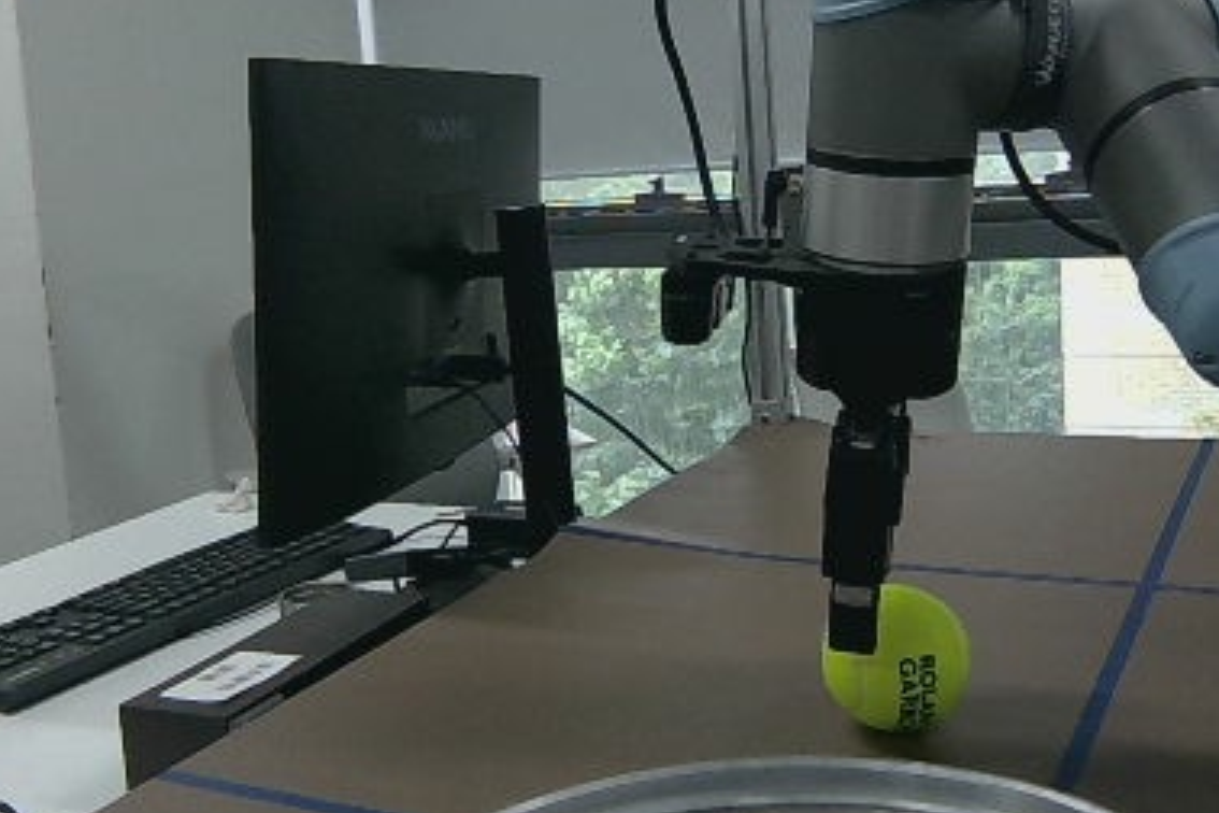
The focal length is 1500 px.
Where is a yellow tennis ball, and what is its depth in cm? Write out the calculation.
Location: (901, 688)
Endpoints: (853, 713), (953, 613)
Apparent size = sqrt((953 - 853)**2 + (713 - 613)**2) = 141 px
Physical size ~ 6.6 cm
Depth = focal length * physical size / apparent size = 1500 * 6.6 / 141 = 70.2 cm
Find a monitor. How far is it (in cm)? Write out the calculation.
Location: (385, 166)
Endpoints: (393, 67), (398, 493)
Apparent size = sqrt((398 - 393)**2 + (493 - 67)**2) = 426 px
Physical size ~ 31.6 cm
Depth = focal length * physical size / apparent size = 1500 * 31.6 / 426 = 111.3 cm
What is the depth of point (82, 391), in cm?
225.2
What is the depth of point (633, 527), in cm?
108.5
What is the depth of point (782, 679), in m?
0.785
